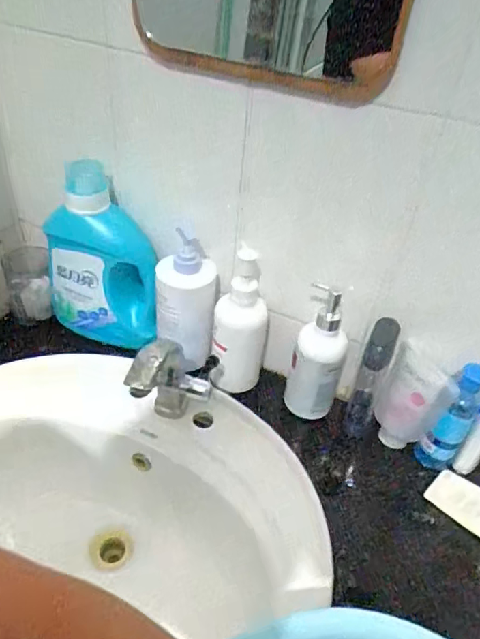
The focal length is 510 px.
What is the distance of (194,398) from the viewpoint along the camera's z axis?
66.4 cm

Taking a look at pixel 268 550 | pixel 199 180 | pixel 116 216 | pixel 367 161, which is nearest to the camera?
pixel 367 161

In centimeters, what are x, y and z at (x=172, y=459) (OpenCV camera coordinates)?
(-8.7, 18.2, 65.9)

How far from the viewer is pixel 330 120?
20.73 inches

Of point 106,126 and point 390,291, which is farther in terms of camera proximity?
point 106,126

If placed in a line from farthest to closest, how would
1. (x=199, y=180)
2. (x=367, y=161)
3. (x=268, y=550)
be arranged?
(x=199, y=180)
(x=268, y=550)
(x=367, y=161)

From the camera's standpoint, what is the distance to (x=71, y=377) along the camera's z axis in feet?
2.33

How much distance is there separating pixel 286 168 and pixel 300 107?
9.4cm

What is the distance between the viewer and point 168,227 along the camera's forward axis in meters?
0.83

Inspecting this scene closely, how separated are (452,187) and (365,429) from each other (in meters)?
0.34

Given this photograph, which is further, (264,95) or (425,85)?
(264,95)

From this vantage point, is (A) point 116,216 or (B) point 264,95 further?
(A) point 116,216

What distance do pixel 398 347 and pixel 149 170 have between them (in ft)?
1.39

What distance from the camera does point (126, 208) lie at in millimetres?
794

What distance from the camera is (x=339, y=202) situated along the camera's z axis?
58.8 cm

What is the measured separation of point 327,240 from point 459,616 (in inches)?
17.95

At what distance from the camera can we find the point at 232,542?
24.54 inches

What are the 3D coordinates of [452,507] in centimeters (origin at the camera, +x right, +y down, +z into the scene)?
(25.8, 22.9, 61.5)

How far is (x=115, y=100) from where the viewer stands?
608 mm

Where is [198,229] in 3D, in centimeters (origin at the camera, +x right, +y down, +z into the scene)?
(-6.8, -14.8, 83.1)

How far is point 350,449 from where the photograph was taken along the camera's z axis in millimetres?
696

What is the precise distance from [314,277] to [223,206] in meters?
0.22

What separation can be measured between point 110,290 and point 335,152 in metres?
0.37
